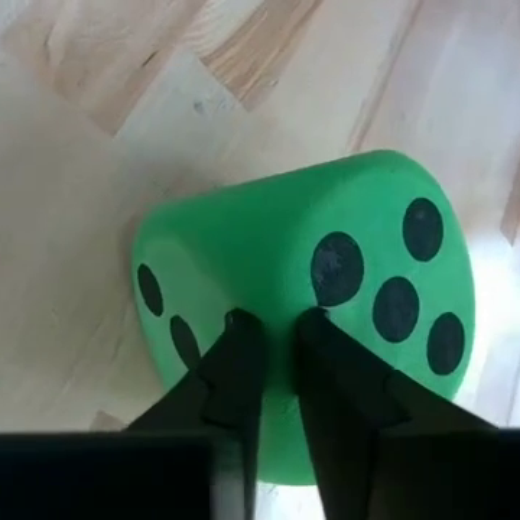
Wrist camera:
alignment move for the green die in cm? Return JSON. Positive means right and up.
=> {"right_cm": 0.9, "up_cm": 2.4}
